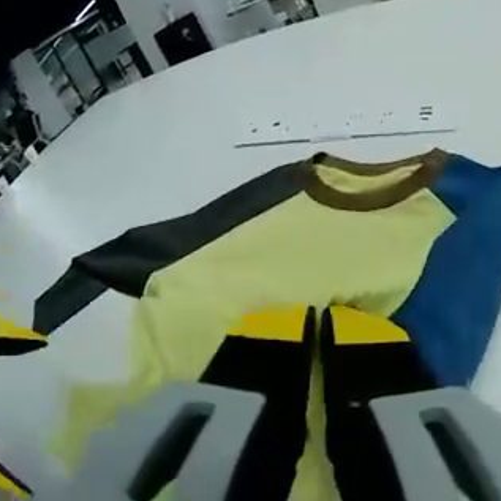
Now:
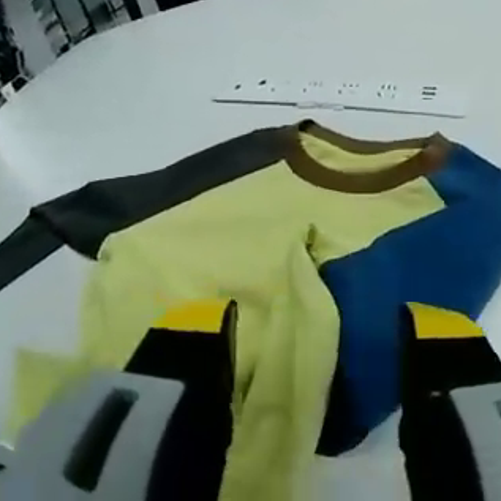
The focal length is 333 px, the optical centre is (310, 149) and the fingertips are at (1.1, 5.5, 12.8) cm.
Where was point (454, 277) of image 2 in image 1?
[469, 280]
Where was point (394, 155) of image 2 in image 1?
[399, 173]
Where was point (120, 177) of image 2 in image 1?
[157, 223]
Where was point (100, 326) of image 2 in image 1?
[152, 354]
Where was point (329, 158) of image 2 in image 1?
[342, 183]
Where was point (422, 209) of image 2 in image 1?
[430, 217]
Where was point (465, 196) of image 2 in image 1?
[465, 199]
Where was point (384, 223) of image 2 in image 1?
[399, 235]
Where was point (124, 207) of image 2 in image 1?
[164, 248]
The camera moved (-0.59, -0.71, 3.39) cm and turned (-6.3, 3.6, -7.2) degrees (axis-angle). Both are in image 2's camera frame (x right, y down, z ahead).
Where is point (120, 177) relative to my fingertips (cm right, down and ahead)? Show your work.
Match in image 1: (157, 223)
Lens distortion: too large to triangulate
Estimated depth ≈ 29.8 cm
Right of the camera ≈ -19.3 cm
Down from the camera ≈ 2.8 cm
From the fingertips = (right, down, depth) − fingertips = (-19.3, 2.8, 29.8) − (1.1, 5.5, 12.8) = (-20.4, -2.7, 17.0) cm
Between the fingers? no
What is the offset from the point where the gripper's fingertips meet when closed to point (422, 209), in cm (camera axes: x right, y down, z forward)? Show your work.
Match in image 1: (430, 217)
Lens distortion: small
Without the rotation = (430, 217) rotated by (6.3, -3.6, 7.2) degrees = (398, 191)
Shift in x = 398 − 422 = -24 px
Pixels from centre = 398 − 310 = 88 px
Depth = (focal length × move right − pixels from centre × move ahead) / shift = (333 × (-0.59) − 88 × 3.39) / (-24) = (-196.47 − 298.32) / (-24) = -494.79 / (-24) = 20.6 cm
Right of the camera ≈ 7.3 cm
Down from the camera ≈ 3.9 cm
From the fingertips = (right, down, depth) − fingertips = (7.3, 3.9, 20.6) − (1.1, 5.5, 12.8) = (6.2, -1.6, 7.8) cm
Between the fingers? no
